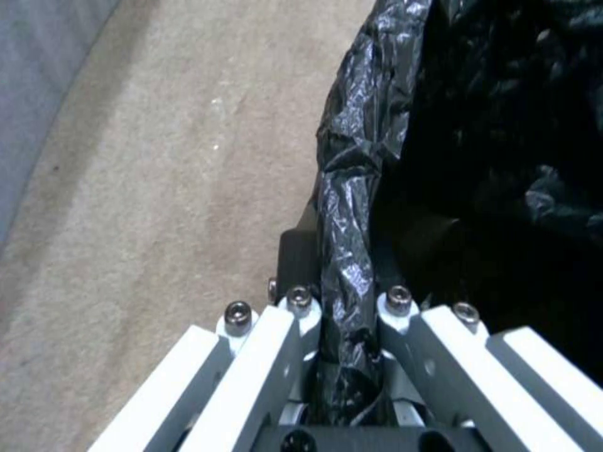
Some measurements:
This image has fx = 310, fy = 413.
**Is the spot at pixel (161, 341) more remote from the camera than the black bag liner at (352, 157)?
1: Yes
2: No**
1

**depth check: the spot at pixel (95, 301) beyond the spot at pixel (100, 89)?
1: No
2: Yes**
1

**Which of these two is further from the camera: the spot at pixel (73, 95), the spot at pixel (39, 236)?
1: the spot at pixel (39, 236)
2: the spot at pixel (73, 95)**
2

